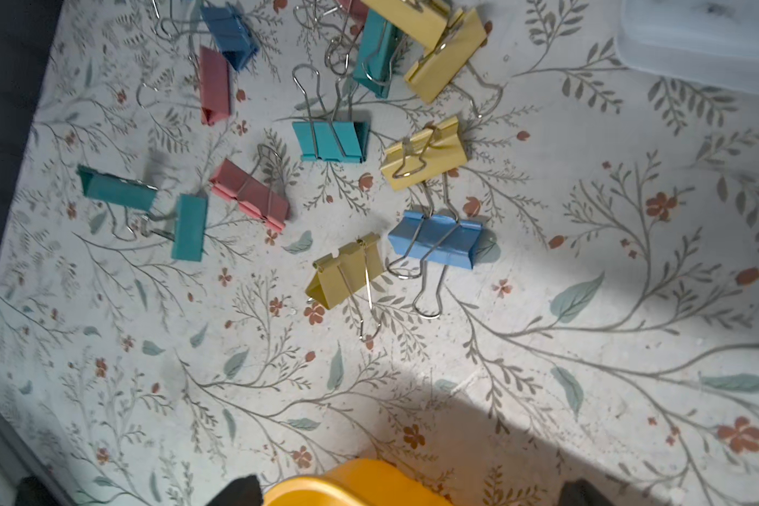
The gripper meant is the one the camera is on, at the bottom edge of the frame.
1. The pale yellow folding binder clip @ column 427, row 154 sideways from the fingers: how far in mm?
right 7
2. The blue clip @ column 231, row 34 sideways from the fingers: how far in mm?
left 147
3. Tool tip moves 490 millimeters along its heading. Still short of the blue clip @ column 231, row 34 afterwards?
No.
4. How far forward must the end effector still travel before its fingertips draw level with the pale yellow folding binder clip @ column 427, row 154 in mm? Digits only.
170
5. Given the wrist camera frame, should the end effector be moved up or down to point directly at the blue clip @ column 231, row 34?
up
